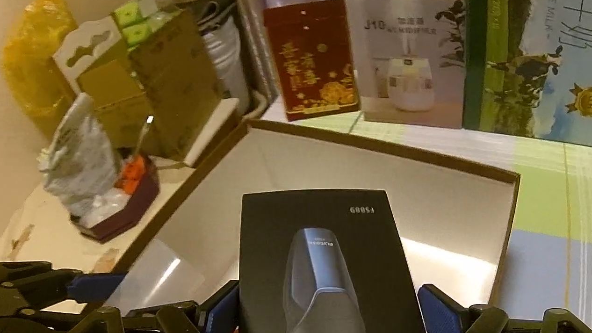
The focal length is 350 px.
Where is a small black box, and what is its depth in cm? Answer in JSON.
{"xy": [331, 313], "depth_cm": 11.6}
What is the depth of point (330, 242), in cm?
13.4
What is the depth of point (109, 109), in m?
0.877
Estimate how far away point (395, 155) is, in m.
0.263
